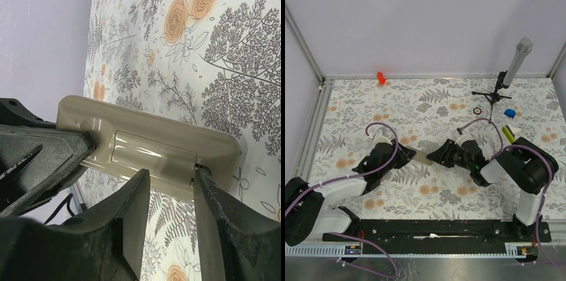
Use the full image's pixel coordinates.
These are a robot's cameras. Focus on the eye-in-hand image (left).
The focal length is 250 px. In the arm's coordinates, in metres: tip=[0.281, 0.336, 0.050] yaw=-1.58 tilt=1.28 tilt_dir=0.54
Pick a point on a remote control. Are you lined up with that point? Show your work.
Remote control: pixel (155, 149)
Where the gripper would land if lowered vertically: (173, 174)
Error right in the image: about -0.006 m
Error up in the image: about 0.015 m
Image right, in the arm's axes = (cos(yaw), sin(yaw)) = (cos(-1.58), sin(-1.58)) = (-0.009, -1.000)
Image up, in the arm's axes = (-sin(yaw), cos(yaw)) = (1.000, -0.009)
Move = error right * image right + error up * image up = -0.006 * (-0.009, -1.000) + 0.015 * (1.000, -0.009) = (0.015, 0.006) m
New position = tip + move = (0.281, 0.336) + (0.015, 0.006) = (0.296, 0.342) m
Length of the move = sqrt(0.015^2 + 0.006^2) = 0.016 m
Lined up (within 0.02 m)? 0.016 < 0.02, so yes
